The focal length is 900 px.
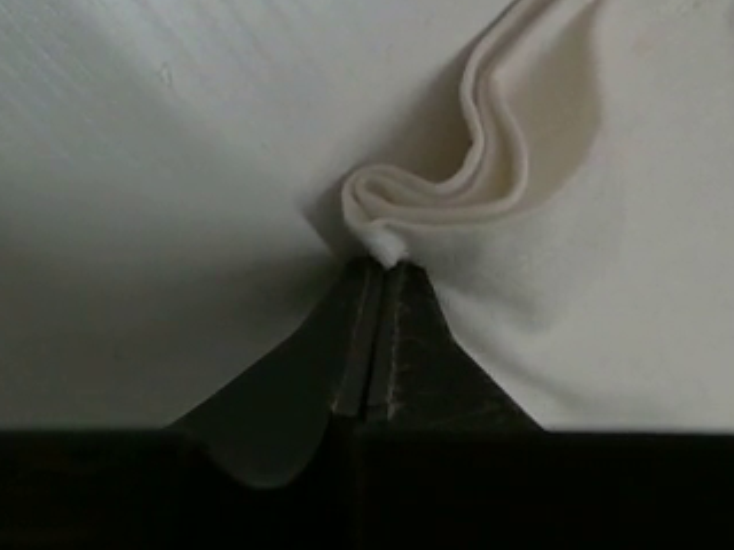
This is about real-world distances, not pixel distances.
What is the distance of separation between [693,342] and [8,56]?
18.8 centimetres

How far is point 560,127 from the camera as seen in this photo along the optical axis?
164 mm

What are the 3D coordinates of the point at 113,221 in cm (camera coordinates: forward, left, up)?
(12.3, 3.4, 0.7)

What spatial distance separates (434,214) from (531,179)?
23mm

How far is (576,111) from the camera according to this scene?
0.541 feet

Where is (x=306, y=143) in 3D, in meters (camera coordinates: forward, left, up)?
(0.134, 0.009, 0.020)

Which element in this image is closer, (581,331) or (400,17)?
(400,17)

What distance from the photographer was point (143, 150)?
0.120 metres

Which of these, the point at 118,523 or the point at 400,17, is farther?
the point at 400,17

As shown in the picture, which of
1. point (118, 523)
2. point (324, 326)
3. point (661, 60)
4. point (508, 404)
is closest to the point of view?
point (118, 523)

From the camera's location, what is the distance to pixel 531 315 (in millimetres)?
185

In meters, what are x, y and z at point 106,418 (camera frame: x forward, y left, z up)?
(0.137, 0.038, -0.021)

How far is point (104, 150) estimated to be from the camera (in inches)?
4.61

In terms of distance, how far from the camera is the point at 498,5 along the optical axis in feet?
0.471

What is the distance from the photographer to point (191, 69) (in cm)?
11.9

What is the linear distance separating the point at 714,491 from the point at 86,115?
3.88 inches

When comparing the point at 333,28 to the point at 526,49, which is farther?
the point at 526,49

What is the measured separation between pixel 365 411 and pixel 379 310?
0.032m

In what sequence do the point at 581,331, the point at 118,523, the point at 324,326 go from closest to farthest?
the point at 118,523 → the point at 324,326 → the point at 581,331

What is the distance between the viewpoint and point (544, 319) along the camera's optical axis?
18.9cm

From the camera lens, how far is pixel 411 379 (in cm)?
9.4

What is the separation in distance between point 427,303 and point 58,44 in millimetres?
57
